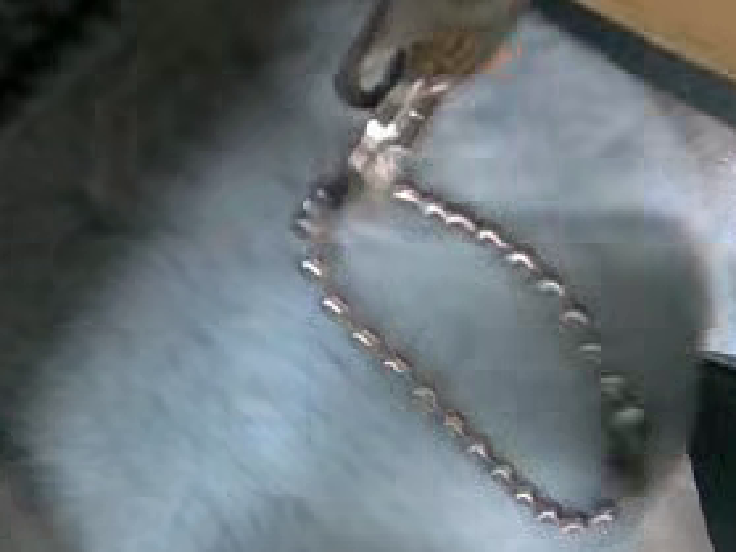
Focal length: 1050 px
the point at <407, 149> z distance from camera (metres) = 0.085
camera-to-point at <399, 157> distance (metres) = 0.085
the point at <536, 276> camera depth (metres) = 0.091
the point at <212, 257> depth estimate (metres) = 0.086
